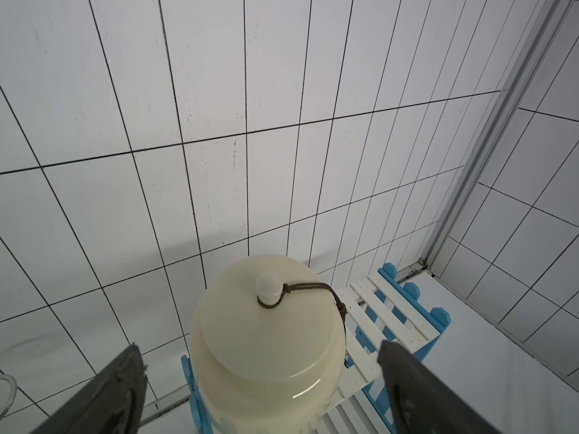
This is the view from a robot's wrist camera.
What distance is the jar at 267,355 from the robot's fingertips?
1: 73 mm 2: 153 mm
1: 73 mm

